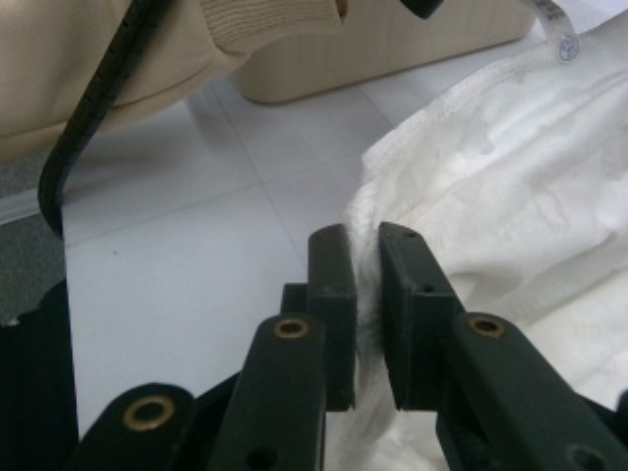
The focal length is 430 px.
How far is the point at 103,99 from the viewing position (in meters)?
0.194

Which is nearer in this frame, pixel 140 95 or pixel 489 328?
pixel 489 328

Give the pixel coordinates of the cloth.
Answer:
[595, 197]

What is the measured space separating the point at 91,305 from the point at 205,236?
61 mm

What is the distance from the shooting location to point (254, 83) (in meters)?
0.276

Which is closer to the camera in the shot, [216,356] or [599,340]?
[599,340]

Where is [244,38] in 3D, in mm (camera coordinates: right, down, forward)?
(-31, -89, 193)

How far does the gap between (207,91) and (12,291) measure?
949 mm

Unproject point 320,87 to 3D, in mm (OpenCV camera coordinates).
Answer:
(5, -100, 288)

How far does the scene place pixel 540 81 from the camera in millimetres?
139

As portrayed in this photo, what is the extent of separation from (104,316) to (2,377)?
11.6 centimetres

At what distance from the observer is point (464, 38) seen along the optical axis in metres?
0.304

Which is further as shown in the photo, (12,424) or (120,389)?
(12,424)

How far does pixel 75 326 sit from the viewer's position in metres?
0.193

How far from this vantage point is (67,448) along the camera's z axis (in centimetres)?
22.8

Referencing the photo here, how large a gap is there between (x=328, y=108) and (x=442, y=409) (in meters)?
0.240

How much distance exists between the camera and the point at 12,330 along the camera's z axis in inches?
11.37

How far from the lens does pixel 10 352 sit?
0.268 metres
